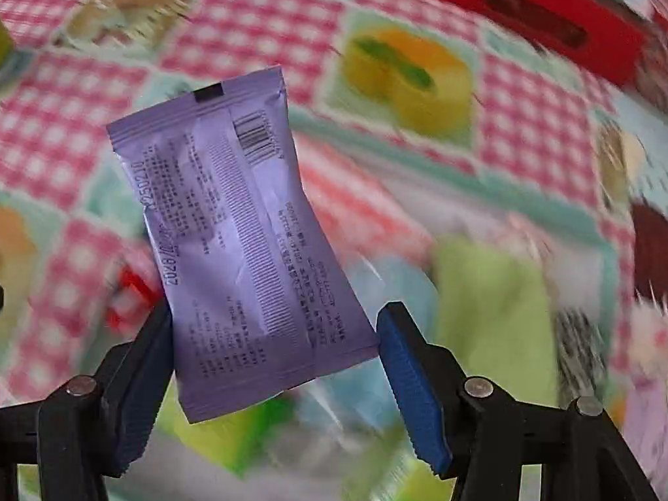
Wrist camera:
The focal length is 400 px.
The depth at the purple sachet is one hundred twelve millimetres.
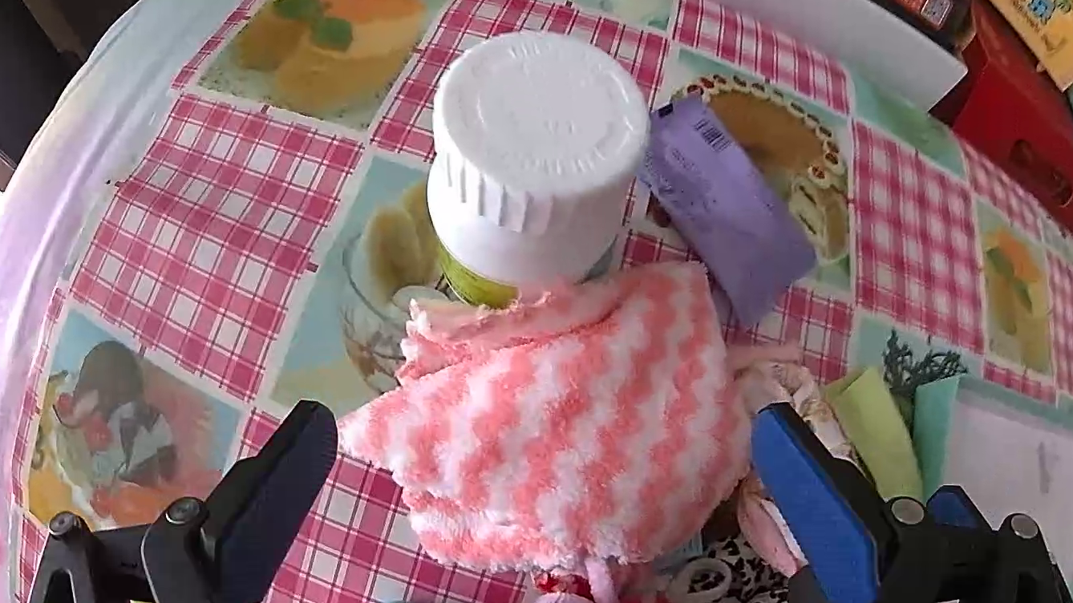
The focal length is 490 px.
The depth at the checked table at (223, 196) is one hundred ninety-three millimetres.
